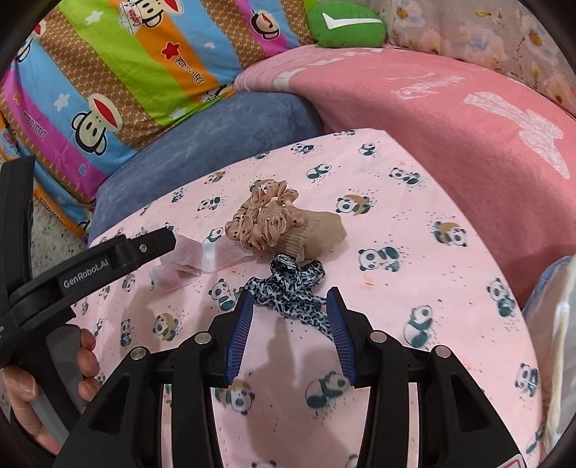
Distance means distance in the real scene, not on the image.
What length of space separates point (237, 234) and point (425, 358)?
0.523 feet

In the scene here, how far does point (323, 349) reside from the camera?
14.4cm

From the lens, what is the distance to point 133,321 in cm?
20.2

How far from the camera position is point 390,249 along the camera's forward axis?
0.175 meters

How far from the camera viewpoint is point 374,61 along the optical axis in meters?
0.421

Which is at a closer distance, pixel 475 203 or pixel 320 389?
pixel 320 389

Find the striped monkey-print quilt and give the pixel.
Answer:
(119,72)

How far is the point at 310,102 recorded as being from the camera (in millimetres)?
492

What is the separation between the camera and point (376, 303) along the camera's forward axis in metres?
0.153

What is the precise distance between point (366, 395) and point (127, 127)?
0.895 m

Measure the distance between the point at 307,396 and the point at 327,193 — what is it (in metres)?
0.193

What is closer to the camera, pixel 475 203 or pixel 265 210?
pixel 265 210

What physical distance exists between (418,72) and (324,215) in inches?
18.81

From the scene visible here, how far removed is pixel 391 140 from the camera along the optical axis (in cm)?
26.8

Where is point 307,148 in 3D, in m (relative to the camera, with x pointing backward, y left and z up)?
(-0.300, -0.027, 0.135)

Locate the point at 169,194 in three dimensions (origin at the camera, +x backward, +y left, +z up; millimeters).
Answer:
(-341, 207, 84)

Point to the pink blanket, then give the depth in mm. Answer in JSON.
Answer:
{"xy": [450, 119], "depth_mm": 213}

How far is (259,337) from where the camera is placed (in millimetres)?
162

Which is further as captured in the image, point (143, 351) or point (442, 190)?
point (442, 190)
